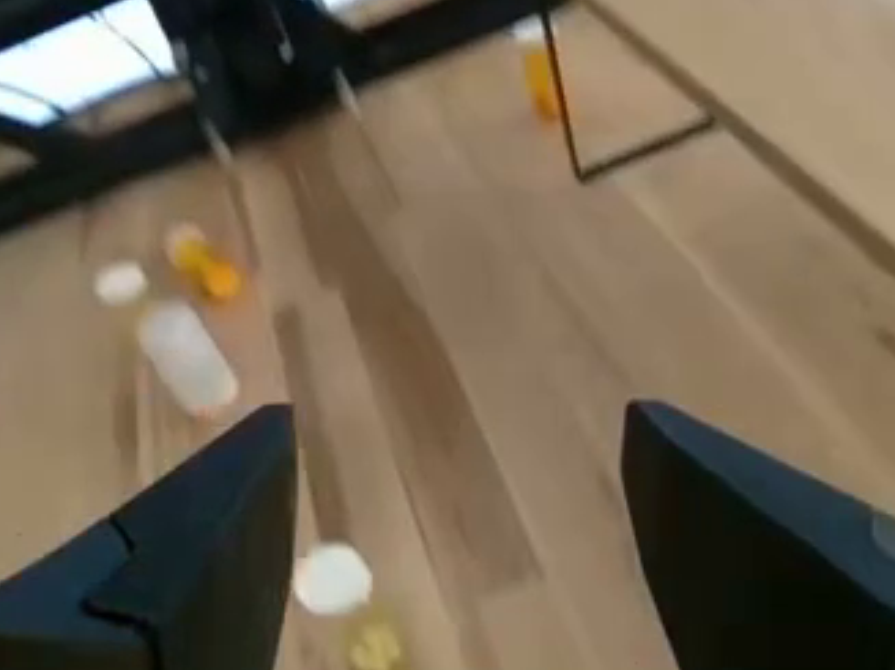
**Question:** If y counts upward from the bottom of the image, does max(y of the white cap at 332,575, y of the white bottle at 173,340) equal the y of the white cap at 332,575?
**Answer:** no

**Question:** If the arm must stay on the far side of the white cap at 332,575 from the white bottle at 173,340, which side of the white cap at 332,575 should it be on, left or right?
**Answer:** right

**Question:** Which way would a fan aimed from the white bottle at 173,340 at the white cap at 332,575 push the air, left or right as seen by the camera?
**Answer:** right

